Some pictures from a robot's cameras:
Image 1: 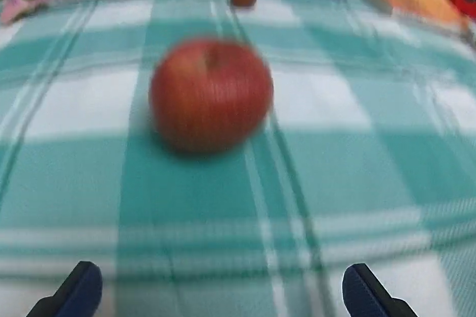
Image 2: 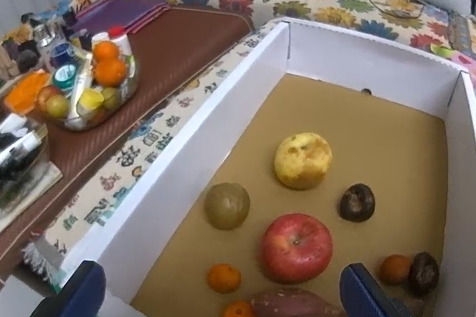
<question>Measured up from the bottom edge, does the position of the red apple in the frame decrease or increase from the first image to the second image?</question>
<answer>decrease</answer>
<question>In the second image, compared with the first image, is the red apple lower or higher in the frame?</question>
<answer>lower</answer>
